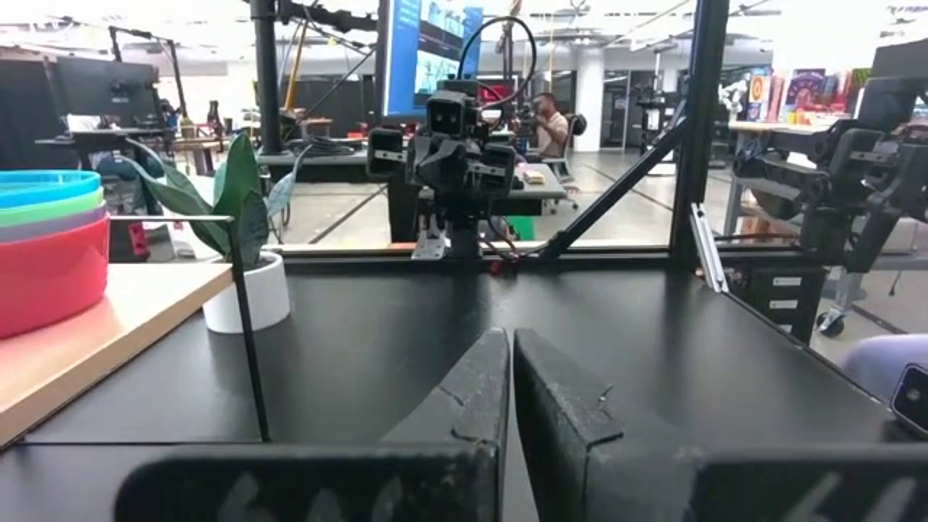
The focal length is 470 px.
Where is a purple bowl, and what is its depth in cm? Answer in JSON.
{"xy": [39, 229], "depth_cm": 22.1}
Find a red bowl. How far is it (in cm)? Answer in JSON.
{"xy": [52, 266], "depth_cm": 22.9}
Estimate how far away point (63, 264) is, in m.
0.23
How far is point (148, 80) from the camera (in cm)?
406.6
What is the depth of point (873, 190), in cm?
68.3
